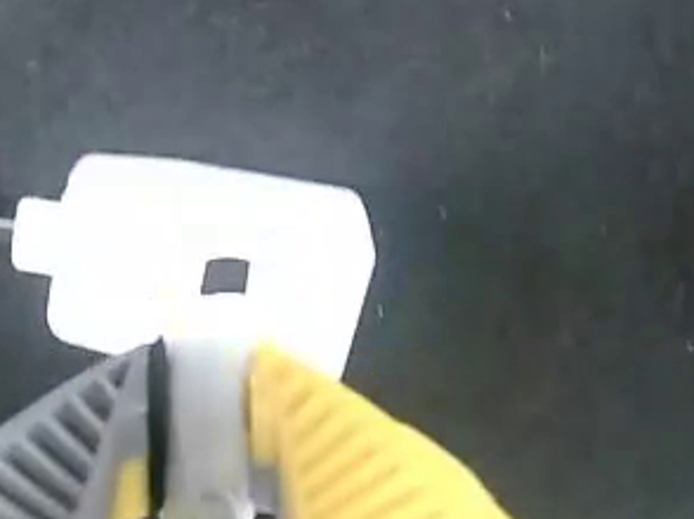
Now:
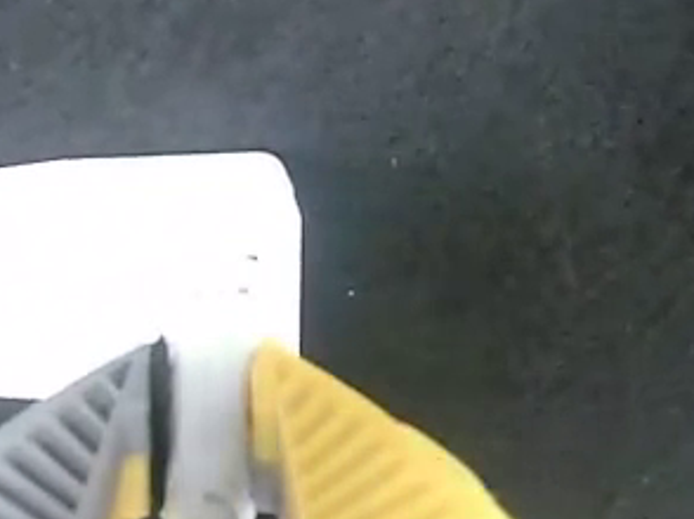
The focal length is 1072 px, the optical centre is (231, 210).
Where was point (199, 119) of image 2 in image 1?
[287, 144]
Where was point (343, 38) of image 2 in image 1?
[421, 104]
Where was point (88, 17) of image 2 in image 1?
[219, 43]
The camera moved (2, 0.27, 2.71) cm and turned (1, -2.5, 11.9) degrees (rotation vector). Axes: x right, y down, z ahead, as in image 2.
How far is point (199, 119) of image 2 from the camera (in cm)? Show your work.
In image 1: (287, 144)
Lens distortion: small
With the camera's turn undone = (287, 144) rotated by (-1, 2.5, -11.9) degrees = (321, 147)
Shift in x = 321 - 199 = 122 px
Pixels from centre = 321 - 231 = 90 px
Depth = (focal length · move right - pixels from centre · move ahead) / shift = (1072 · 2 - 90 · 2.71) / 122 = (2144 - 243.9) / 122 = 1900.1 / 122 = 15.6 cm
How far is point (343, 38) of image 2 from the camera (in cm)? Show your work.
In image 1: (421, 104)
Lens distortion: small
With the camera's turn undone = (421, 104) rotated by (-1, 2.5, -11.9) degrees = (445, 80)
Shift in x = 445 - 343 = 102 px
Pixels from centre = 445 - 231 = 214 px
Depth = (focal length · move right - pixels from centre · move ahead) / shift = (1072 · 2 - 214 · 2.71) / 102 = (2144 - 579.94) / 102 = 1564.06 / 102 = 15.3 cm
